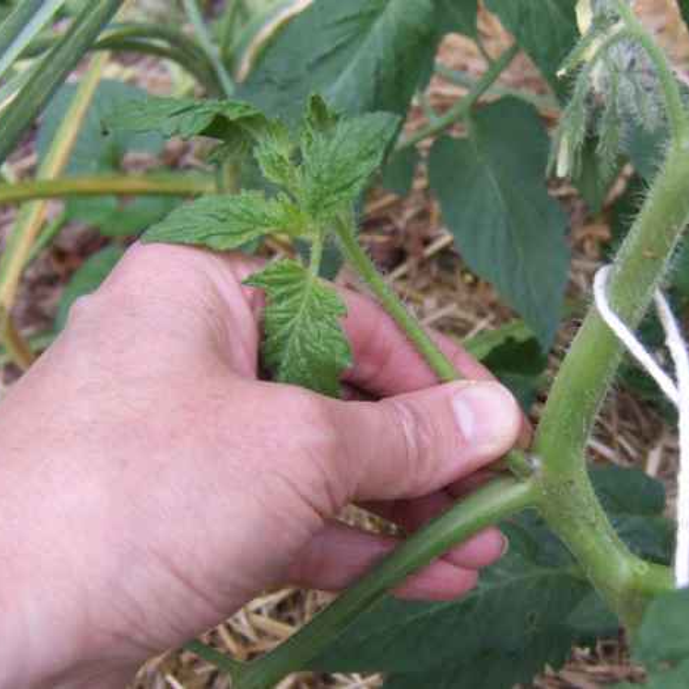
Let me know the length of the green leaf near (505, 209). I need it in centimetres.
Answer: I make the green leaf near (505, 209) about 10.1 cm.
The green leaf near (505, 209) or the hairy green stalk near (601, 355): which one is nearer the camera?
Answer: It looks like the hairy green stalk is nearer.
